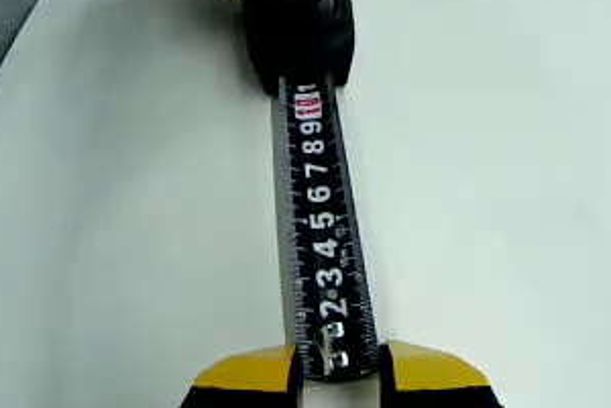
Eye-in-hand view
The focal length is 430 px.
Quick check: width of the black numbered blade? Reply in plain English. 22 millimeters wide.
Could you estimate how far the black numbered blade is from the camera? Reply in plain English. That's 114 millimeters.
